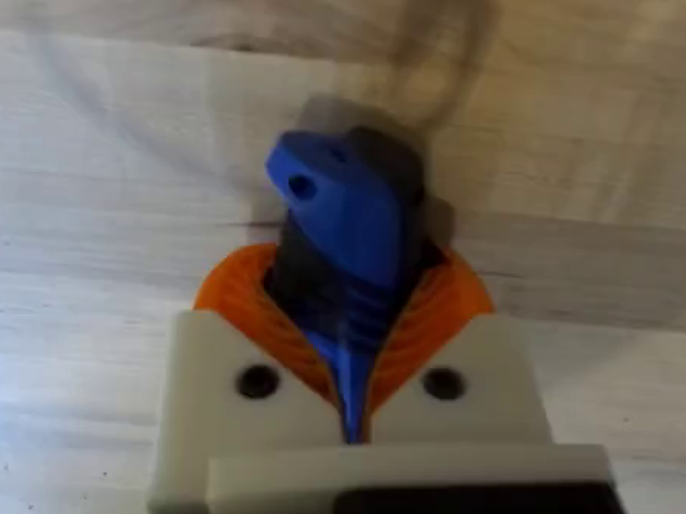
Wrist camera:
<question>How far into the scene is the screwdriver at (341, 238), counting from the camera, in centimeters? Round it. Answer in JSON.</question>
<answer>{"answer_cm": 17}</answer>
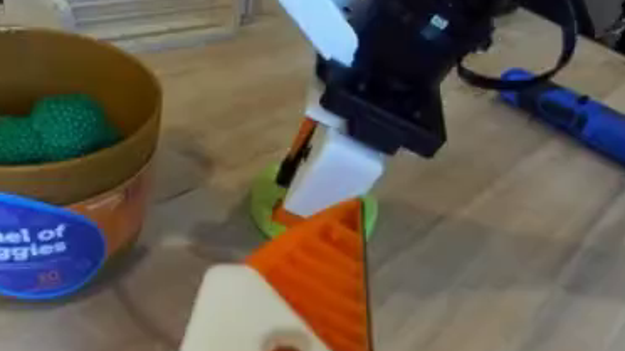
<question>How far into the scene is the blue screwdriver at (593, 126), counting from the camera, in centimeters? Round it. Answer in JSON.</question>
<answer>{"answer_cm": 60}</answer>
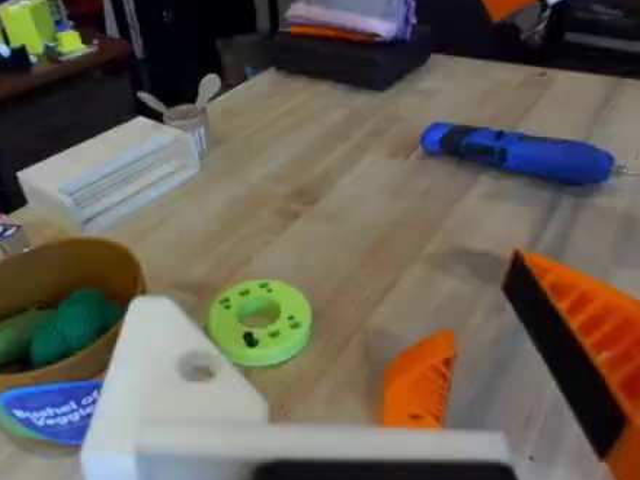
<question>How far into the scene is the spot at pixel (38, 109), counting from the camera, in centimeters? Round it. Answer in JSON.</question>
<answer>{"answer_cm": 294}</answer>
